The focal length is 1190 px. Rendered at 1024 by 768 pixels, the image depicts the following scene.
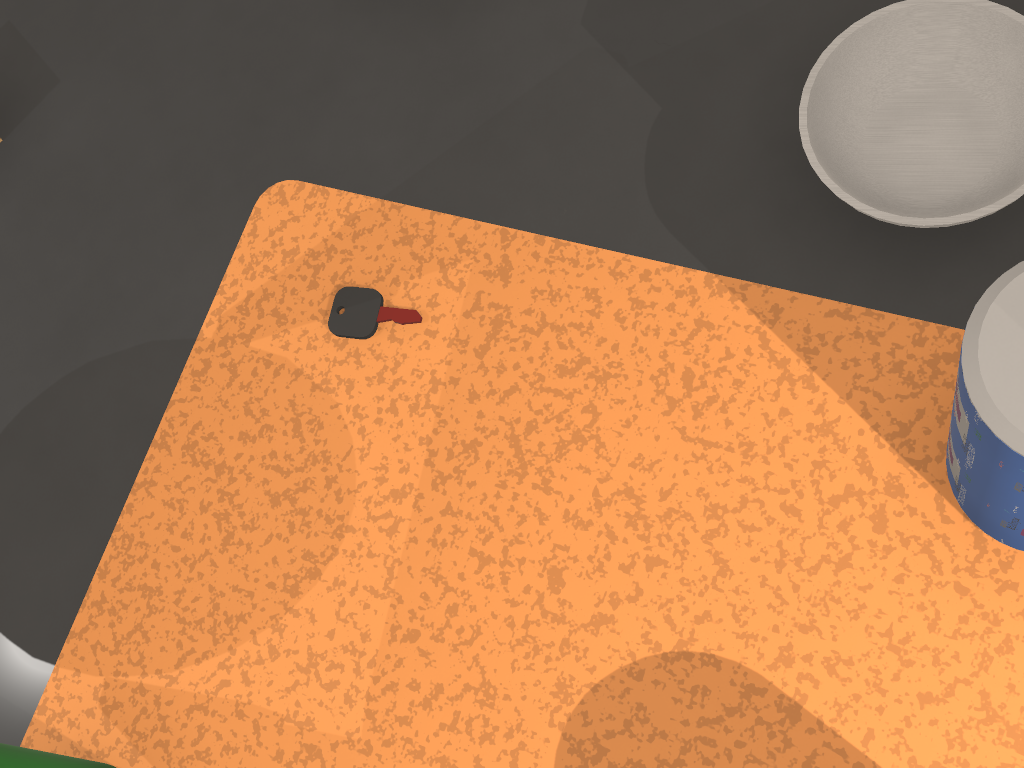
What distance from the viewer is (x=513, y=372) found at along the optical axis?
49.9 cm

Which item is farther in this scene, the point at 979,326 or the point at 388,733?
the point at 388,733

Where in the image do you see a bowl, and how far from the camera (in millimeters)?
(921, 112), 477 millimeters

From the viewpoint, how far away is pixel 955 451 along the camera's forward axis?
388mm

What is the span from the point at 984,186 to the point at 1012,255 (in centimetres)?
2.9

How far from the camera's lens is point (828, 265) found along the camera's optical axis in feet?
1.552

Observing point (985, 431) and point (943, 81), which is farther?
point (943, 81)

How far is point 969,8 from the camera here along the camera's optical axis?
459 mm

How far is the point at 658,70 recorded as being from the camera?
1.719 ft

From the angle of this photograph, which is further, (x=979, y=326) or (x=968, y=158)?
(x=968, y=158)

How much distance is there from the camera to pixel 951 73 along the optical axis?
0.476m

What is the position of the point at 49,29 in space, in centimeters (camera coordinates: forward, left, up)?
(64.4, 25.0, 19.2)

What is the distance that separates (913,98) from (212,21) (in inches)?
13.74

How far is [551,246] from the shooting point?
20.16 inches

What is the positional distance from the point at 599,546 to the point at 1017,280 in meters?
0.196

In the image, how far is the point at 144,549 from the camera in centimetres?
52.5

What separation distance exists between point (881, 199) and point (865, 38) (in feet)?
0.215

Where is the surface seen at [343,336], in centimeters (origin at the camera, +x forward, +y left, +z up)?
(52.7, 7.5, 2.1)
